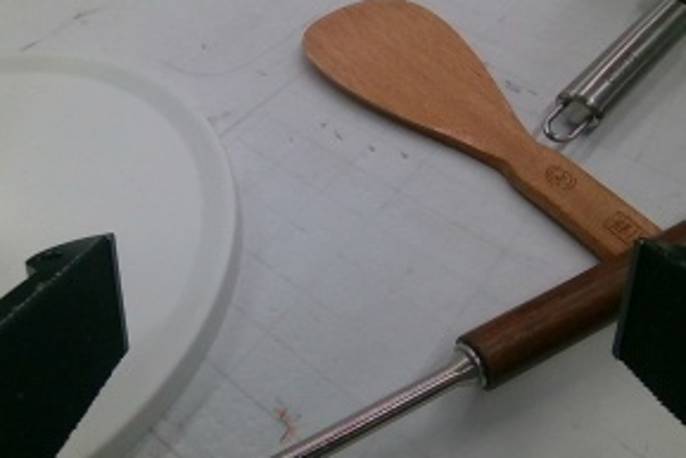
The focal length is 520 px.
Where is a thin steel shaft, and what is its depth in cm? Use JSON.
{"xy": [459, 373], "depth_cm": 14.5}
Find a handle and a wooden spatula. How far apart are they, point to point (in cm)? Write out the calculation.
Handle: pixel (592, 91), depth ≈ 22.7 cm
Wooden spatula: pixel (383, 46), depth ≈ 25.6 cm
Difference in the image plane ≈ 9.4 cm
Depth difference = 25.6 - 22.7 = 2.9 cm
Total distance = √(difference in the image plane² + depth difference²) = √(9.4² + 2.9²) = 9.8 cm
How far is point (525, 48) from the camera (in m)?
0.267
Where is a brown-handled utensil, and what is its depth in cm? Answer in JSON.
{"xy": [537, 328], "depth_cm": 14.9}
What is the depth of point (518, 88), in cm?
24.8
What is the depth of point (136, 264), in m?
0.175
